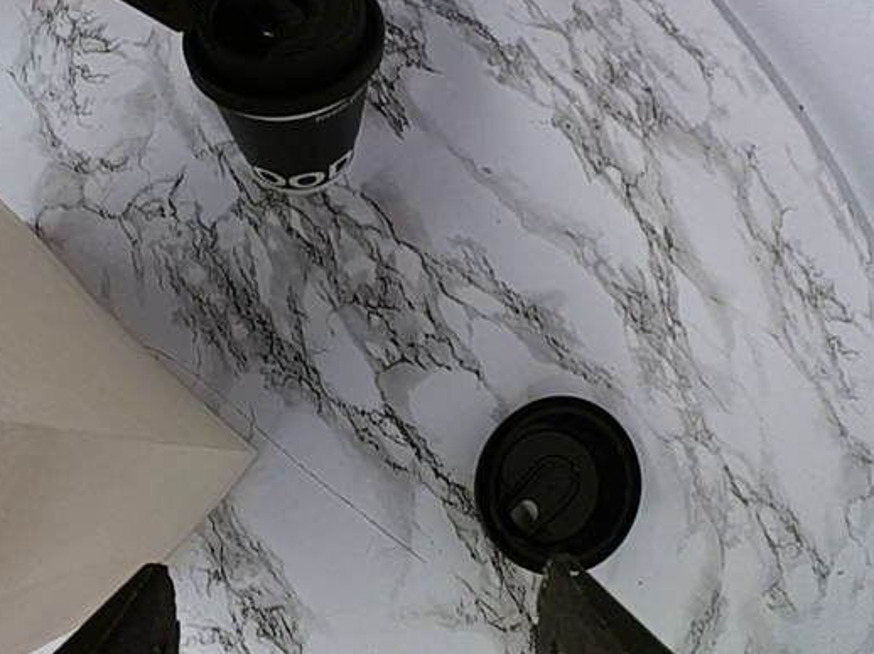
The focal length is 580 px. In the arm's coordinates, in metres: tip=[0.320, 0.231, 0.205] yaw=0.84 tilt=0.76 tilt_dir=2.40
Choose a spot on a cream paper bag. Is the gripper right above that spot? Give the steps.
Cream paper bag: pixel (12, 428)
Spot straight below the gripper: (350, 522)
Offset right in the picture ≈ -0.055 m
Offset up in the picture ≈ 0.026 m
Picture right, in the arm's axes = (cos(yaw), sin(yaw)) = (cos(0.84), sin(0.84)) = (0.667, 0.745)
Picture up, in the arm's axes = (-sin(yaw), cos(yaw)) = (-0.745, 0.667)
Move = offset right × picture right + offset up × picture up = -0.055 × (0.667, 0.745) + 0.026 × (-0.745, 0.667) = (-0.056, -0.024) m
Target = tip + move = (0.320, 0.231) + (-0.056, -0.024) = (0.264, 0.207) m
Distance to move = √((-0.056)² + (-0.024)²) = 0.061 m
Lined up (within 0.02 m)? 0.061 ≥ 0.02, so no
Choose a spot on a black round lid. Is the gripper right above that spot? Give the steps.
Black round lid: pixel (559, 466)
Spot straight below the gripper: (350, 522)
Offset right in the picture ≈ 0.108 m
Offset up in the picture ≈ 0.024 m
Picture right, in the arm's axes = (cos(yaw), sin(yaw)) = (cos(0.84), sin(0.84)) = (0.667, 0.745)
Picture up, in the arm's axes = (-sin(yaw), cos(yaw)) = (-0.745, 0.667)
Move = offset right × picture right + offset up × picture up = 0.108 × (0.667, 0.745) + 0.024 × (-0.745, 0.667) = (0.054, 0.096) m
Target = tip + move = (0.320, 0.231) + (0.054, 0.096) = (0.374, 0.327) m
Distance to move = √(0.054² + 0.096²) = 0.110 m
Lined up (within 0.02 m)? 0.110 ≥ 0.02, so no
